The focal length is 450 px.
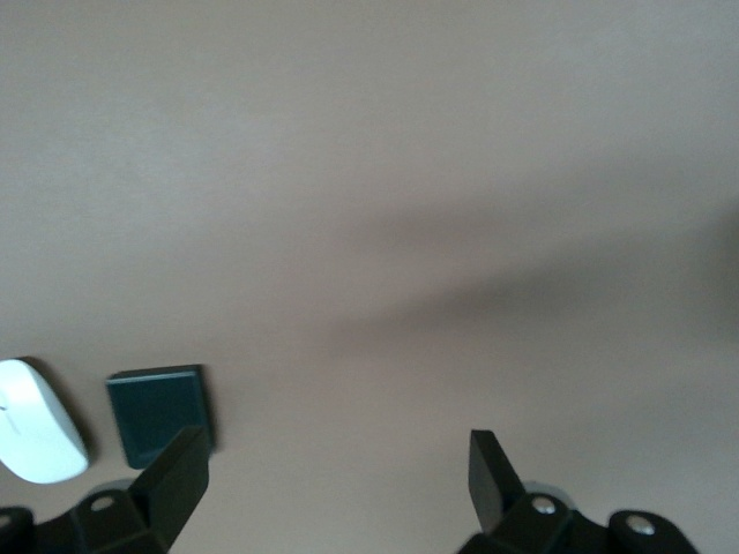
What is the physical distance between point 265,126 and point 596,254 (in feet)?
0.926

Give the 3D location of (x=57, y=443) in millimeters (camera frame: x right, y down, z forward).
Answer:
(-262, 137, 368)

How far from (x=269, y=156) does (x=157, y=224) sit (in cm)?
10.2

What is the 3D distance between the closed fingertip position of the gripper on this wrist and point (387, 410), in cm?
23.3

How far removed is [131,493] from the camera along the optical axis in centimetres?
11.3

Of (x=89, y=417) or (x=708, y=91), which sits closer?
(x=708, y=91)

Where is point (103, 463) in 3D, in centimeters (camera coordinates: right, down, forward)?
(-23.6, 16.2, 38.8)

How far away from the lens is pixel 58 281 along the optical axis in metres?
0.350

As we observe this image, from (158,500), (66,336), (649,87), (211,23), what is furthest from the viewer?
(66,336)

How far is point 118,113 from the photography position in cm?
32.4

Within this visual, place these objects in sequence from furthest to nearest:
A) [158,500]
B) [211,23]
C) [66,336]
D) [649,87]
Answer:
[66,336] → [649,87] → [211,23] → [158,500]

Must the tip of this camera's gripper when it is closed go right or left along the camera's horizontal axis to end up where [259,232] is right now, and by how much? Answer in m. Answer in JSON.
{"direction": "left", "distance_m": 0.077}

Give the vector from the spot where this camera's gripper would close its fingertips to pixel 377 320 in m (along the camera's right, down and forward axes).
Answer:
(0.015, -0.026, 0.206)

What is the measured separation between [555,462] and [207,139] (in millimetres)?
408

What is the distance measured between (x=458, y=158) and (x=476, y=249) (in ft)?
0.240

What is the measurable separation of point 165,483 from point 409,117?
29.1 cm

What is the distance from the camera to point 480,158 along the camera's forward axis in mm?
344

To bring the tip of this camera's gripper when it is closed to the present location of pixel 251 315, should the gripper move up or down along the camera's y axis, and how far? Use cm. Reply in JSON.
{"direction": "up", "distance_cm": 3.0}

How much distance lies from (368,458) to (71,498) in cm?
26.8

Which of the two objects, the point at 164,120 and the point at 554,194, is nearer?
the point at 164,120

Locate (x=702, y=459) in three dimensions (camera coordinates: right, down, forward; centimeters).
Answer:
(31.1, 17.1, 41.7)

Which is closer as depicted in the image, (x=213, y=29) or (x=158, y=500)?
(x=158, y=500)

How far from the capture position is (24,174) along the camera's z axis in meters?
0.330

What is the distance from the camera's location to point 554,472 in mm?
412

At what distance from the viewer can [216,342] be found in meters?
0.367

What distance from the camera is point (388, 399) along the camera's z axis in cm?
38.6

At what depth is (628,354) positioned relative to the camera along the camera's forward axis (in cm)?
38.8
